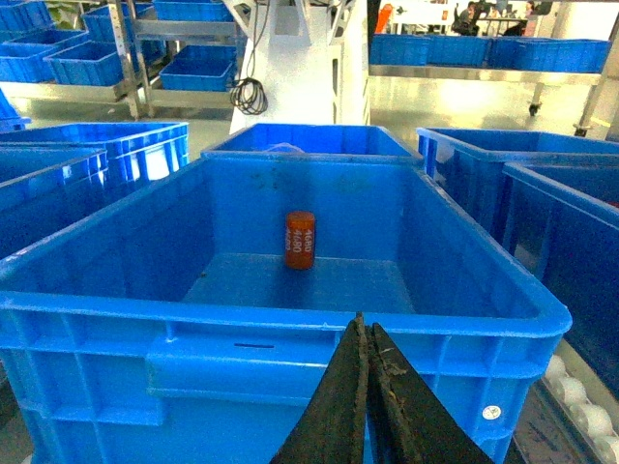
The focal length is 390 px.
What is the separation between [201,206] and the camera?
555mm

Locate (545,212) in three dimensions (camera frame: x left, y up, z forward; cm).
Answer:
(-29.0, 3.7, 49.0)

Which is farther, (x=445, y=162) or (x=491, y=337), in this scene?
(x=445, y=162)

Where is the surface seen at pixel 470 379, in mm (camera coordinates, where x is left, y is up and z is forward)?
(-82, -74, 207)

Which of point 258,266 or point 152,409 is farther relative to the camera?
point 258,266

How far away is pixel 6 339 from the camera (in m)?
0.207

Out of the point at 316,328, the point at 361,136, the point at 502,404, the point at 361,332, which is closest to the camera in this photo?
the point at 361,332

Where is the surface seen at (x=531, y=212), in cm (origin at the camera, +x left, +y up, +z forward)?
(-29.2, 3.9, 52.7)

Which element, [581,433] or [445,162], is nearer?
[581,433]

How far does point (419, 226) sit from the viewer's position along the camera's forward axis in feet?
1.609

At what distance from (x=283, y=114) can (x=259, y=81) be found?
0.134m

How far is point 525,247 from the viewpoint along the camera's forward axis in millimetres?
547

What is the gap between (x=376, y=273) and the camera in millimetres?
585

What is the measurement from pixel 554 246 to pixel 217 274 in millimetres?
447

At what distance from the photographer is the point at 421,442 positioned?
62 mm

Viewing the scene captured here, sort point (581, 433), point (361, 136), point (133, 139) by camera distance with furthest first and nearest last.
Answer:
point (361, 136) > point (133, 139) > point (581, 433)

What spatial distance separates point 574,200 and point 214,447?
0.433m

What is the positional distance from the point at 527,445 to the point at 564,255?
23.9cm

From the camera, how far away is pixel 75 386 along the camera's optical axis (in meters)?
0.217

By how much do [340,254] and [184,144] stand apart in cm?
60.2

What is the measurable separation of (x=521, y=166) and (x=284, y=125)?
2.016ft

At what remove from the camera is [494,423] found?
0.222 metres

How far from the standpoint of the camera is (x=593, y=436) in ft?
1.077
